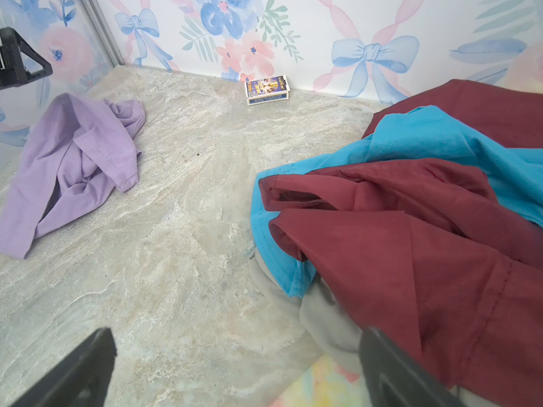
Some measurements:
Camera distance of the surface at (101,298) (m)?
0.349
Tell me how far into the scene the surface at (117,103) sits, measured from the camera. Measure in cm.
57.9
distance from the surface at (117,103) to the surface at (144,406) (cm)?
56.6
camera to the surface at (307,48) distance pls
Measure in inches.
21.2
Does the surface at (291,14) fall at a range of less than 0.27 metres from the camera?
No
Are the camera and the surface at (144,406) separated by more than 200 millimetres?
Yes
